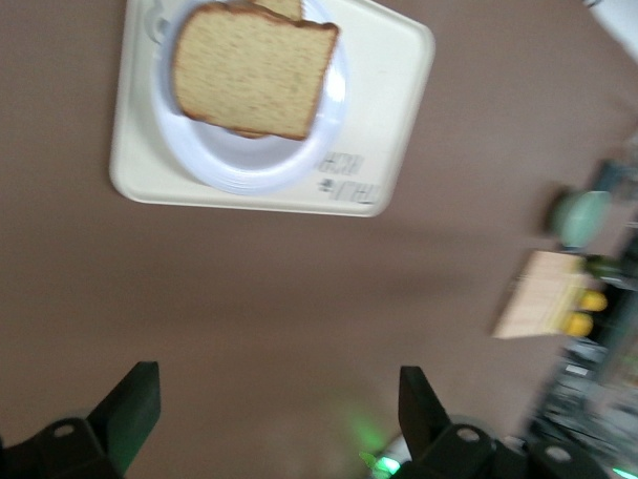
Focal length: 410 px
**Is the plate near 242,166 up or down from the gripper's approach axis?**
up

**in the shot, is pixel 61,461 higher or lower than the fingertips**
lower

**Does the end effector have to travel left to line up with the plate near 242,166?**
yep

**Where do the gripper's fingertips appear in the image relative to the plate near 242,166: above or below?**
below

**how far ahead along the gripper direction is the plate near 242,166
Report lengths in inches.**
12.3 inches

